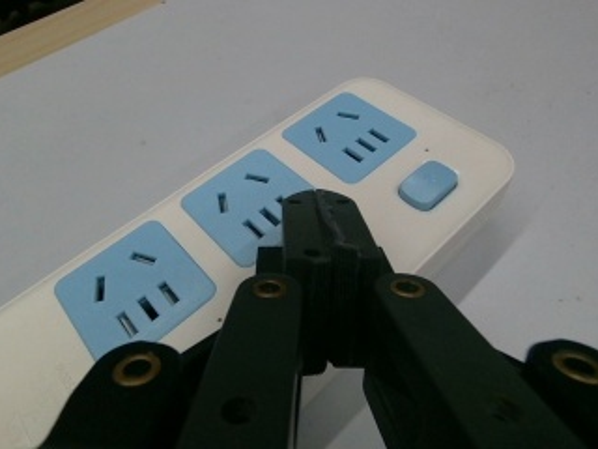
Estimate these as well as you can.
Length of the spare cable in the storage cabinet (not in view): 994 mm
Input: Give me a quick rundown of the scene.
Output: A white power strip with three blue socket panels and a blue button lies diagonally on a pale surface. Black gripper jaws reach in from the bottom and are closed in front of it. A strip of light wood shows in the top left corner.
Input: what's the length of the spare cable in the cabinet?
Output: 994 mm
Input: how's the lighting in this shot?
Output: Fairly dim and soft.
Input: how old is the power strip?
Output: Can't tell from the photo.
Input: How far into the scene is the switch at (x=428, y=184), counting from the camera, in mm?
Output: about 123 millimeters
